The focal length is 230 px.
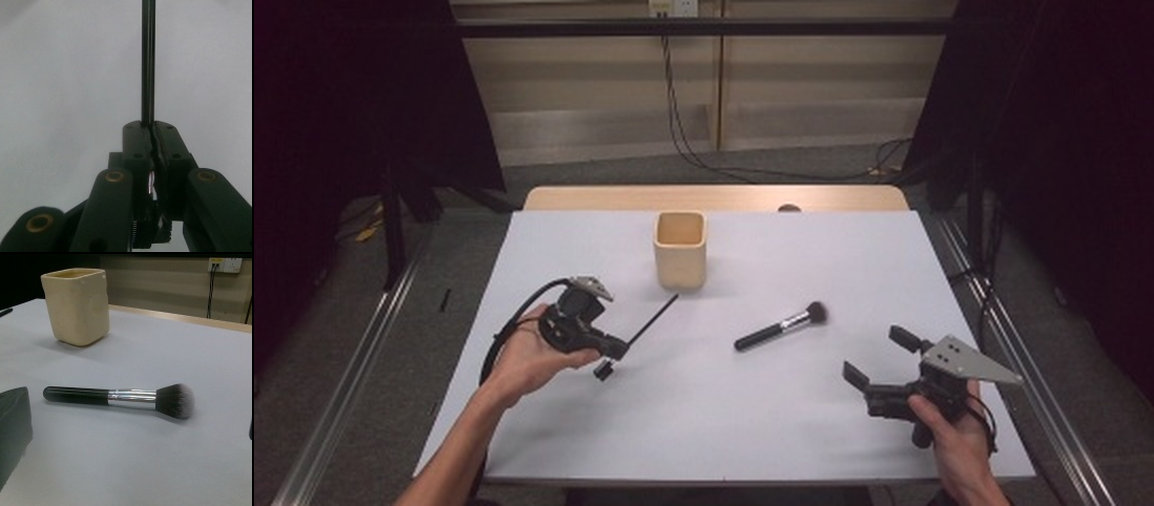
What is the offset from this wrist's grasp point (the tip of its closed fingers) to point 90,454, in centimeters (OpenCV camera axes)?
(-3.6, 5.8, 8.6)

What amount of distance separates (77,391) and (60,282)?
17.2 centimetres

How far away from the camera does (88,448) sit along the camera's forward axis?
204mm

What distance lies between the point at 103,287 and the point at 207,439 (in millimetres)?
274

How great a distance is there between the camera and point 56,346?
1.277 ft

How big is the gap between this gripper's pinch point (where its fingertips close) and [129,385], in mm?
169

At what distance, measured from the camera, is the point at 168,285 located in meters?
1.479

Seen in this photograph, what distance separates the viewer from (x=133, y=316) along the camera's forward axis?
490mm

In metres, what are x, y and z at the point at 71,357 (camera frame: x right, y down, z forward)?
(-0.085, -0.035, 0.350)

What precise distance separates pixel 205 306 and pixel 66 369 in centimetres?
131.9

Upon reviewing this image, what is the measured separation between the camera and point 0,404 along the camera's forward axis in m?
0.073

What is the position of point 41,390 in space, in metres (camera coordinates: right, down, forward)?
(-0.105, 0.014, 0.280)

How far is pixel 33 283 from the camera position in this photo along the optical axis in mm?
925

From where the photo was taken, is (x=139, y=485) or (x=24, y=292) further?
(x=24, y=292)

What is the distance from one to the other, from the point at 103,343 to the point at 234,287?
1.221 metres

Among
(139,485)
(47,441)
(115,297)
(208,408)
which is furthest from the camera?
(115,297)

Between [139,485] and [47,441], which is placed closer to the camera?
[139,485]

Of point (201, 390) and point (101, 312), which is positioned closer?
point (201, 390)

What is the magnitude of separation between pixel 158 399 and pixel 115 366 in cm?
10.7

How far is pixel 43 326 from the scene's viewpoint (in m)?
0.467

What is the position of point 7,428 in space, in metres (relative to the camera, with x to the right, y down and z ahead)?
(-0.038, 0.016, 0.071)

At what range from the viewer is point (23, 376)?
311mm

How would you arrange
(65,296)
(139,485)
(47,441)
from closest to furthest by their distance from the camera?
(139,485)
(47,441)
(65,296)

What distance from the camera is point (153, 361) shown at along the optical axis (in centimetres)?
32.8

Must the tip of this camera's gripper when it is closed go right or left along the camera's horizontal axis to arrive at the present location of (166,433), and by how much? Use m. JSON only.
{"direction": "right", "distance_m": 0.032}

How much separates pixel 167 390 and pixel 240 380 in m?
0.110

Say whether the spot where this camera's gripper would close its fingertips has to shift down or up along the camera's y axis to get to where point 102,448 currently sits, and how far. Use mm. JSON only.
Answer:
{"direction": "down", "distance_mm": 55}
